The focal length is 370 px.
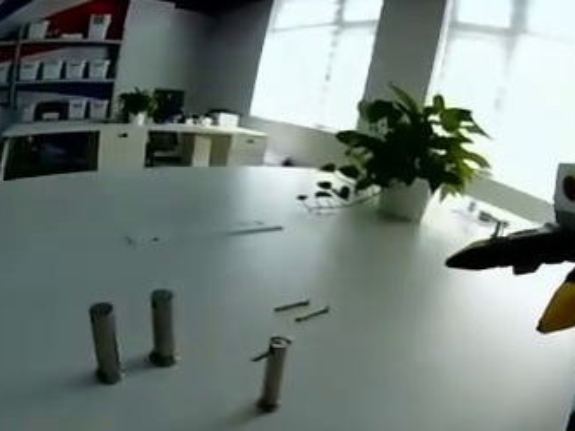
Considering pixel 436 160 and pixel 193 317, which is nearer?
pixel 193 317

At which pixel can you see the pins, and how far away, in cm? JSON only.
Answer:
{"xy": [162, 327], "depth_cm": 27.6}

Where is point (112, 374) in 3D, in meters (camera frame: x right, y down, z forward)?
(-0.143, 0.120, 0.249)

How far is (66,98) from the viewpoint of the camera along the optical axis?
14.122 feet

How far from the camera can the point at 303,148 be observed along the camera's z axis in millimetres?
3863

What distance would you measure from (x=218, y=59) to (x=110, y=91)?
5.322ft

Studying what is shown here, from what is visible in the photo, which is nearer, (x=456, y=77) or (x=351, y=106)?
(x=456, y=77)

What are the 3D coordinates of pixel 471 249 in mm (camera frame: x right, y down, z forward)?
(176, 27, 322)

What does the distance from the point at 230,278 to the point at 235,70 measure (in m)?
4.869

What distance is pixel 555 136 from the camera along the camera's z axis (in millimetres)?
1952

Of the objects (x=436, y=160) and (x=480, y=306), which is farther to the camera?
(x=436, y=160)

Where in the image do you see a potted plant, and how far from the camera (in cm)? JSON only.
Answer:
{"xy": [412, 148], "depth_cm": 91.4}

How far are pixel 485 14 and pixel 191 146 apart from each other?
123.44 inches

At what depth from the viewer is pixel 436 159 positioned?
2.899 feet

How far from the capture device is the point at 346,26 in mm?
3359

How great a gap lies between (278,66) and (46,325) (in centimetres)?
427.2

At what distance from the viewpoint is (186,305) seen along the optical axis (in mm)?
386

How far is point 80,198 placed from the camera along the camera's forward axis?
2.324 ft

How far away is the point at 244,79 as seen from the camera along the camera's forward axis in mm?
4658
